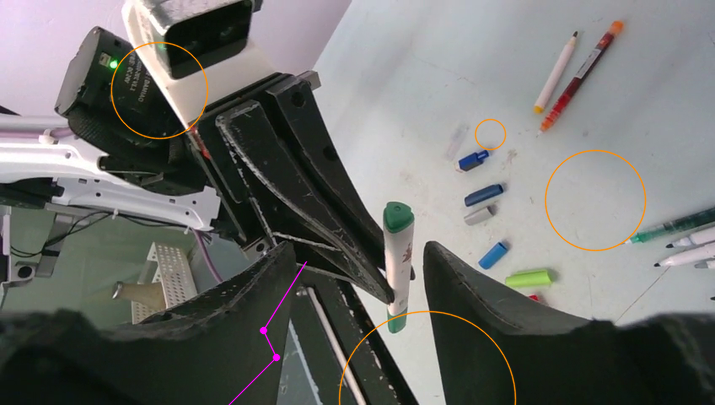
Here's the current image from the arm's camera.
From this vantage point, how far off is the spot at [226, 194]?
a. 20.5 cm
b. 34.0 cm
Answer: a.
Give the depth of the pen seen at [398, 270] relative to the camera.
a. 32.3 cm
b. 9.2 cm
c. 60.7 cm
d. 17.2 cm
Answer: d.
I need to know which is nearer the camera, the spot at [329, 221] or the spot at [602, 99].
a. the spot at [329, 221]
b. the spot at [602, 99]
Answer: a.
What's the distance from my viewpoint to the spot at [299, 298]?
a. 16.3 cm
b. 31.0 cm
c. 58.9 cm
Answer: c.
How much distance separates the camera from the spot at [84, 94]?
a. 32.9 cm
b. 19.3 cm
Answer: b.
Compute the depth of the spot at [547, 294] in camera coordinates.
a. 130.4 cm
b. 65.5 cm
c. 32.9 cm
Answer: c.
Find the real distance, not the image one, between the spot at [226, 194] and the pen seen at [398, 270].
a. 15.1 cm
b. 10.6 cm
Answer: b.
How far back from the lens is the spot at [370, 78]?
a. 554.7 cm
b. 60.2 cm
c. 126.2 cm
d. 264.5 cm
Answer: b.
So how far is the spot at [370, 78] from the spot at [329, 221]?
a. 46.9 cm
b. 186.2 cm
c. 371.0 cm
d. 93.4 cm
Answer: a.
